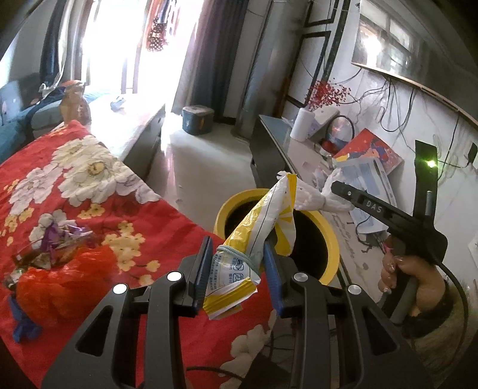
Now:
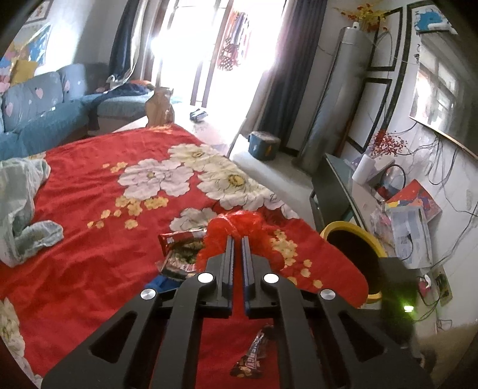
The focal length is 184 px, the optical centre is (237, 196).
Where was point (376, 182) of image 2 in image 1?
[321, 137]
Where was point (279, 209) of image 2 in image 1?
[134, 192]
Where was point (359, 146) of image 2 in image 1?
[300, 103]
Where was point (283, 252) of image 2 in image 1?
[121, 253]
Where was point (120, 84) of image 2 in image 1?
[51, 91]
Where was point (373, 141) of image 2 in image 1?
[314, 94]
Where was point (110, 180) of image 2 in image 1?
[6, 201]
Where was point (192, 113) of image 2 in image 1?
[112, 102]
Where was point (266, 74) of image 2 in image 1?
[191, 48]
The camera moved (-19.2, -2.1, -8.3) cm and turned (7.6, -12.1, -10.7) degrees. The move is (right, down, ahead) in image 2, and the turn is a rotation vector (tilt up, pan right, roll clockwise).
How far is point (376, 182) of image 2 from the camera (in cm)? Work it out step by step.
In image 1: (321, 137)
Lens distortion: too large to triangulate
Depth by eye ≈ 104.3 cm
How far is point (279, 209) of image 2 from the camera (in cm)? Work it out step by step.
In image 1: (134, 192)
Lens distortion: too large to triangulate
Depth by eye ≈ 37.0 cm
